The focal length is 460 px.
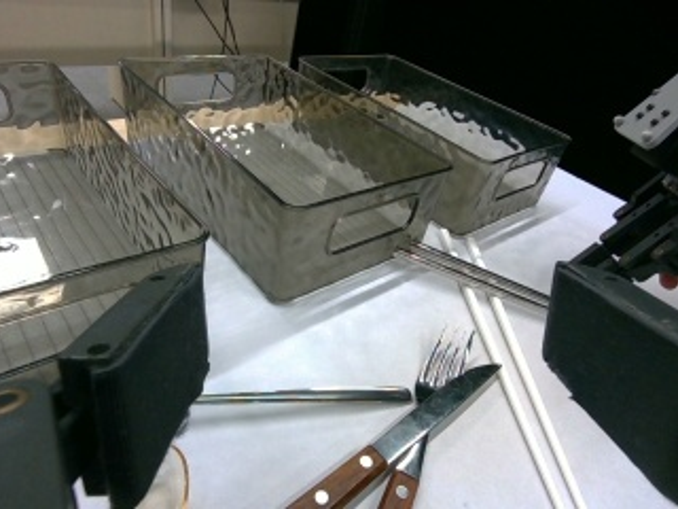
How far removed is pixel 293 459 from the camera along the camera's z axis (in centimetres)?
22.0

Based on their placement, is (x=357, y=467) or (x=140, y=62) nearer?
(x=357, y=467)

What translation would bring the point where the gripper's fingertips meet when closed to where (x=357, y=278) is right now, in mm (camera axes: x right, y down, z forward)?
(4, 10, 226)

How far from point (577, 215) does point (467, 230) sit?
6.58 inches

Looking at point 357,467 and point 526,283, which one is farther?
point 526,283

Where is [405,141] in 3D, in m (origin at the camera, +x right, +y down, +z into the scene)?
(0.054, -0.091, 0.369)

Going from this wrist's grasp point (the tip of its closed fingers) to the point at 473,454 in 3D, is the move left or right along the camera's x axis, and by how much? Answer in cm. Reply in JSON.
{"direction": "right", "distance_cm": 6.1}

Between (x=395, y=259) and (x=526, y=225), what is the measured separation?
0.169 metres

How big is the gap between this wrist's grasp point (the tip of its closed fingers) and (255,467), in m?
0.144

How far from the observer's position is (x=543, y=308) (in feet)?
1.133

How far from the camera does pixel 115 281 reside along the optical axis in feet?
0.654

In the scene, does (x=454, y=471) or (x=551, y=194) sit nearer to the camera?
(x=454, y=471)

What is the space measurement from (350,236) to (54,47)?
3.542 ft

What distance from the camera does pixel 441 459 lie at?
235 mm

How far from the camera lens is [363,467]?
0.699 feet

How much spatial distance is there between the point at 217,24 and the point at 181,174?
1.109m

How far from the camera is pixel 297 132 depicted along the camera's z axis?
477 millimetres

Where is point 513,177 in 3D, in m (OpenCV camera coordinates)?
(0.155, -0.069, 0.408)

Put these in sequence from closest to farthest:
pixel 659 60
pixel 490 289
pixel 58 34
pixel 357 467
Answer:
pixel 357 467, pixel 490 289, pixel 659 60, pixel 58 34

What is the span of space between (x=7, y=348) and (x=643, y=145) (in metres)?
0.381

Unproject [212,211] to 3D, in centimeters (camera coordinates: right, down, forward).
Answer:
(-9.0, -3.1, 32.9)

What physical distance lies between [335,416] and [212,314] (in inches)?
3.90

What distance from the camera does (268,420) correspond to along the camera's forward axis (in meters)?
0.234

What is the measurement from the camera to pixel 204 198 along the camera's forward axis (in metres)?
0.335

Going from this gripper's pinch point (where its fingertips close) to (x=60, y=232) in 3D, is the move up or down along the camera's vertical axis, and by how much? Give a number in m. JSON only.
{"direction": "up", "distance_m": 0.023}

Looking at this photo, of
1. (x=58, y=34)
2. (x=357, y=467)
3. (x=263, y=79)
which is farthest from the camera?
(x=58, y=34)

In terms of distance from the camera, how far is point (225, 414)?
0.232 meters
